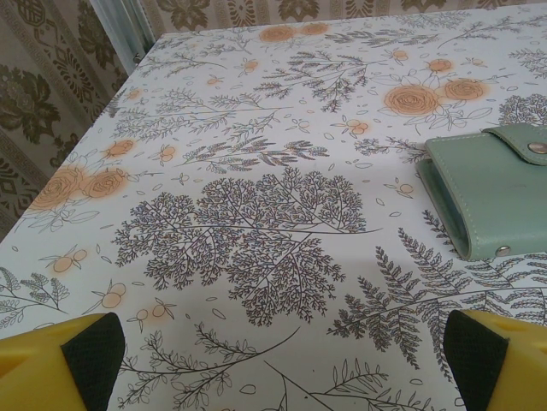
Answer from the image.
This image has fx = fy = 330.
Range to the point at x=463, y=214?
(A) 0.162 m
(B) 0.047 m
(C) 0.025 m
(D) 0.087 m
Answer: (A)
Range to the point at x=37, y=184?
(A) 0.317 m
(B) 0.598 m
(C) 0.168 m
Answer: (A)
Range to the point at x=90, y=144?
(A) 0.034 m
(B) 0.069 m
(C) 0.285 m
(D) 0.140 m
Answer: (C)
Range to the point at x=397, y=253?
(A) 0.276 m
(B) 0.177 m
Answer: (B)
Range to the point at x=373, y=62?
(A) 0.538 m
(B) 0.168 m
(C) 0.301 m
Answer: (C)
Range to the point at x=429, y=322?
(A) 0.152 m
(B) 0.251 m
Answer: (A)
